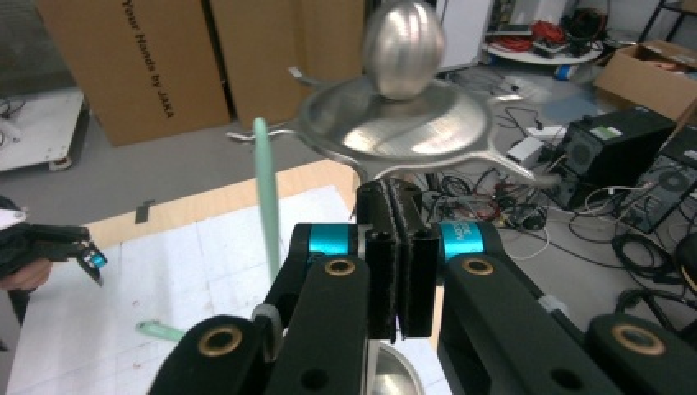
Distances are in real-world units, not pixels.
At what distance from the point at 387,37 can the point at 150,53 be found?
6.125 feet

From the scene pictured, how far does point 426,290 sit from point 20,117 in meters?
2.598

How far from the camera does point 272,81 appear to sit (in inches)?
72.93

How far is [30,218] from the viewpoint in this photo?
1.479 m

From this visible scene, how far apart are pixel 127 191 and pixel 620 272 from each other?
2045 millimetres

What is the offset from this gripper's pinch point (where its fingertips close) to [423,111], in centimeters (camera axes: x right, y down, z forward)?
(2.0, -4.0, 2.9)

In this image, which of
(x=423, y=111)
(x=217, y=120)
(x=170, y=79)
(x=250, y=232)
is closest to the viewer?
(x=423, y=111)

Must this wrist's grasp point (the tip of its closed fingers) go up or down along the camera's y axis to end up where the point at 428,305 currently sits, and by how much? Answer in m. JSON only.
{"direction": "down", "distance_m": 0.020}

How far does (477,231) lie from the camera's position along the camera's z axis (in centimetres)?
8.8

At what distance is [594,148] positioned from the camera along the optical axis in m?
1.327

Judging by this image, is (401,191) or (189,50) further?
(189,50)

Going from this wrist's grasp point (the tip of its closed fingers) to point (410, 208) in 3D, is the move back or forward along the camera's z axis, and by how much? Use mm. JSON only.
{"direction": "back", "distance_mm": 18}

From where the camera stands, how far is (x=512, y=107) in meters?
2.163

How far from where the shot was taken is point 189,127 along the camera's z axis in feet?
6.341

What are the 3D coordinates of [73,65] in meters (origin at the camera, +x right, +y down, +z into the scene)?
(-1.202, -0.574, 1.544)

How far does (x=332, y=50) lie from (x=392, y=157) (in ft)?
6.336

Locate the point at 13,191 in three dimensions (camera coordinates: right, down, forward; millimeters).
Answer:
(-1510, -23, 1600)

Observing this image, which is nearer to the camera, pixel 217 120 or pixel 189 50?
pixel 189 50

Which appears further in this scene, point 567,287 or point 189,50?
point 189,50

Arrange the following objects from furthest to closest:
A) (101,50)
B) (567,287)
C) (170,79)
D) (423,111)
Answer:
1. (170,79)
2. (101,50)
3. (567,287)
4. (423,111)

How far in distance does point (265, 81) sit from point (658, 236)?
6.164ft

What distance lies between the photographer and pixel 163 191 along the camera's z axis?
1.602 m

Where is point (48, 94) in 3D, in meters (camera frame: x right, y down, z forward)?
(-1.792, -0.609, 2.113)

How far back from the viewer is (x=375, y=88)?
0.462 feet

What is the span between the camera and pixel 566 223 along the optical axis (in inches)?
58.51

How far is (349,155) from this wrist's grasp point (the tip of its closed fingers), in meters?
0.022

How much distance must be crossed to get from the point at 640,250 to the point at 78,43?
2439 millimetres
